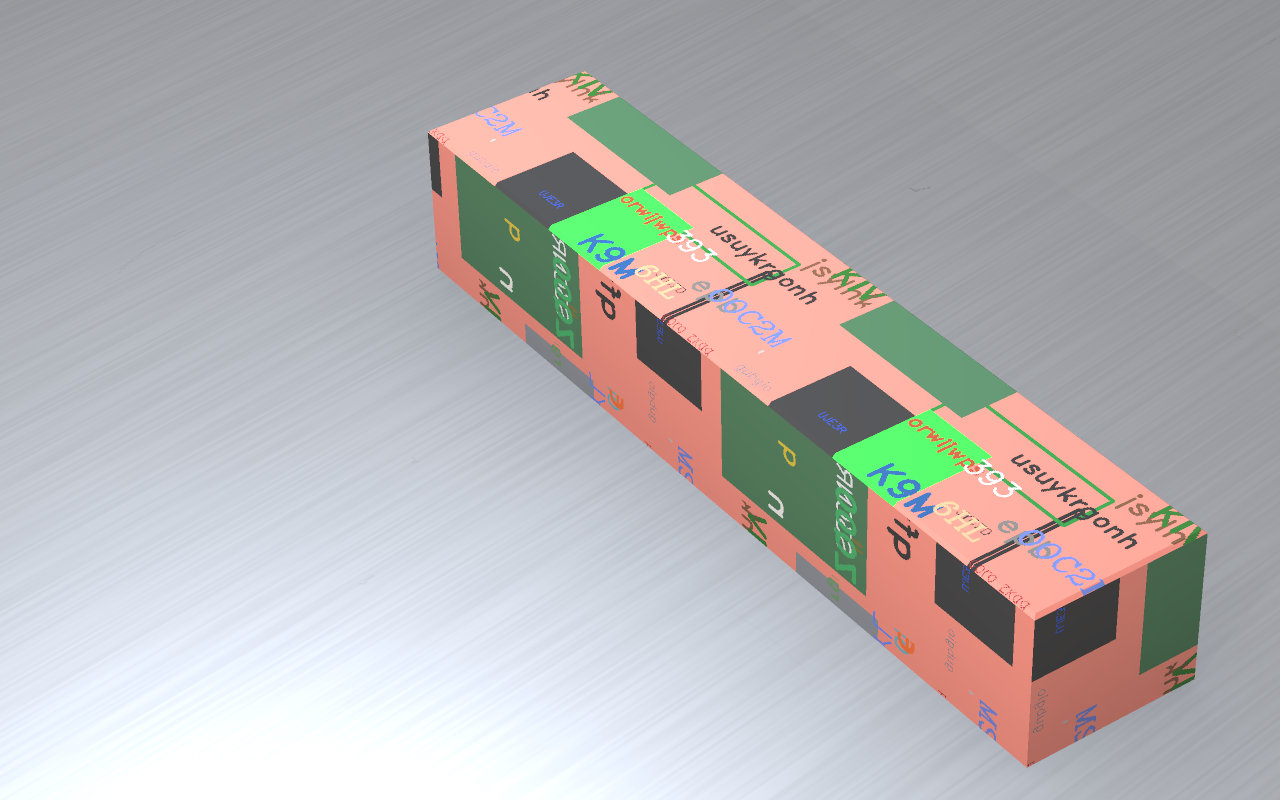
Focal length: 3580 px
From the camera's viewpoint, the farther of pixel (1090, 596) and pixel (175, 22) is pixel (175, 22).
From the camera's viewpoint, the farther of pixel (628, 29) and the box at (823, 417) is pixel (628, 29).
The distance between the lens and pixel (451, 139) is 78.8 cm.
Measured point to point, pixel (1090, 596) and pixel (628, 29) are 28.3 cm apart.
